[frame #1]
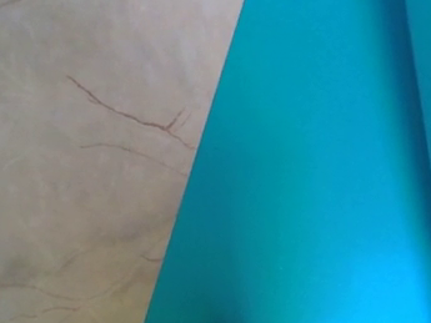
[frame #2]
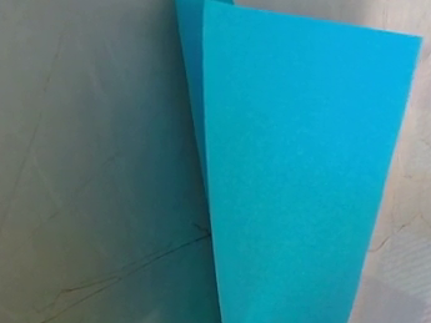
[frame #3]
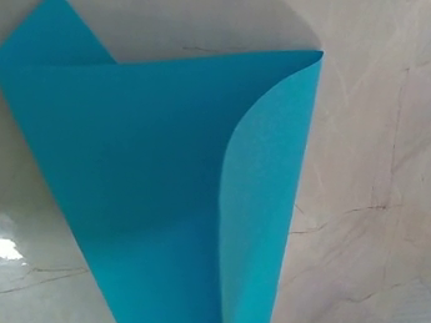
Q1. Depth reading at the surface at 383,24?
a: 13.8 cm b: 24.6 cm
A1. a

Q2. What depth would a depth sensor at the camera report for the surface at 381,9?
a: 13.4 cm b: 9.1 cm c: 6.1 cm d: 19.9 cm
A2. a

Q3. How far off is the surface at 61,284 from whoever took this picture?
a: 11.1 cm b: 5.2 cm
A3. a

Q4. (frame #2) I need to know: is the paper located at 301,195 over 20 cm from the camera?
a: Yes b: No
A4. b

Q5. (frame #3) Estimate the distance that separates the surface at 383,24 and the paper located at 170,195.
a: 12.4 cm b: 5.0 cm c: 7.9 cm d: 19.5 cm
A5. c

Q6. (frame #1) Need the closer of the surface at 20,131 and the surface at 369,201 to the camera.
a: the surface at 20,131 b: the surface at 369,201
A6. a

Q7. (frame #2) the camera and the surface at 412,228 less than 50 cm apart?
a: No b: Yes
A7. b

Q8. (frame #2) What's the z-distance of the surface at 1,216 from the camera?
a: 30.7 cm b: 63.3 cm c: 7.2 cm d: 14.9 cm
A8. c

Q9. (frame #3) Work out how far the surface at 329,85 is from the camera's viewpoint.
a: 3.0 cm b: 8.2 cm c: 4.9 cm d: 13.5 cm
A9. d

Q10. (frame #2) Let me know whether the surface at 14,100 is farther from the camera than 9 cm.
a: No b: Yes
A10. a

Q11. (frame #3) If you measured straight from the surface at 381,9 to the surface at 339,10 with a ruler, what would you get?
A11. 1.8 cm

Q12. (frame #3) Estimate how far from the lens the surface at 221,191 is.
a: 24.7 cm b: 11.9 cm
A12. b

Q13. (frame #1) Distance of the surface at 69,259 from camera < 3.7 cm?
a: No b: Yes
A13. a

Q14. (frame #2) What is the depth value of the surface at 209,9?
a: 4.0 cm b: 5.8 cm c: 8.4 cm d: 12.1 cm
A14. c

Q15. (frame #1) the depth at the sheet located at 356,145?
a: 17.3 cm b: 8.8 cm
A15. b

